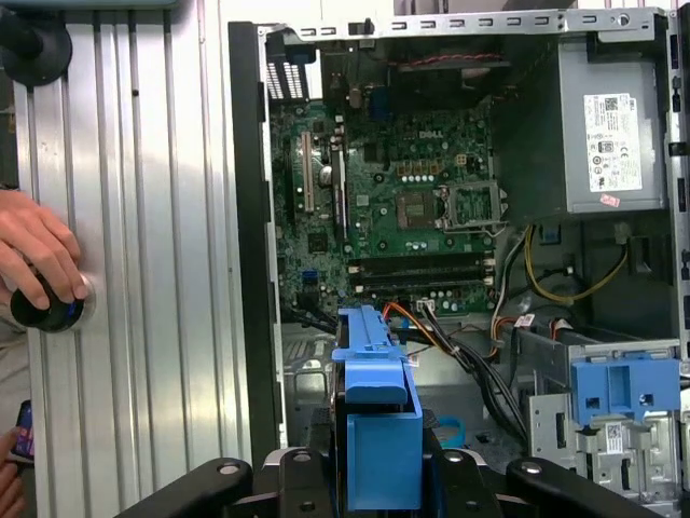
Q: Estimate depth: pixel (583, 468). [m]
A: 0.336 meters
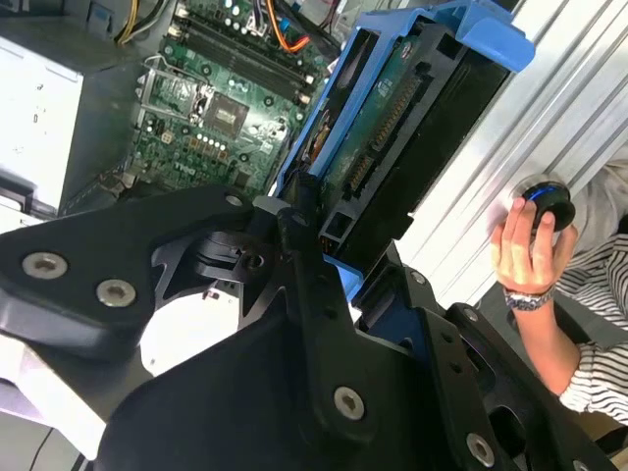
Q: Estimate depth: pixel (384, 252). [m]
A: 0.130 meters
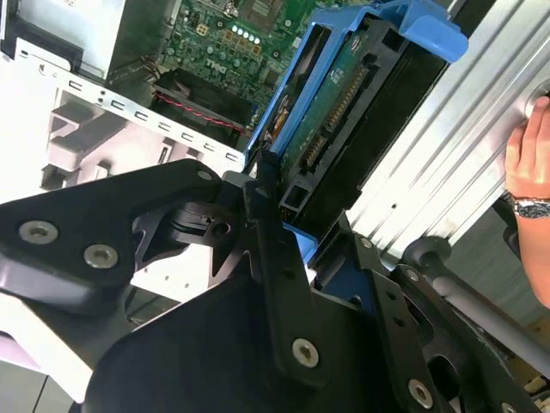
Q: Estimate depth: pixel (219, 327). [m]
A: 0.069 meters
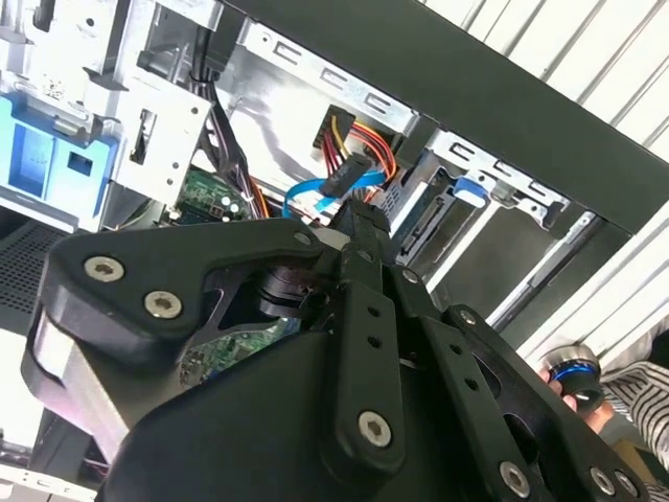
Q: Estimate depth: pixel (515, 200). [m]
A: 0.223 meters
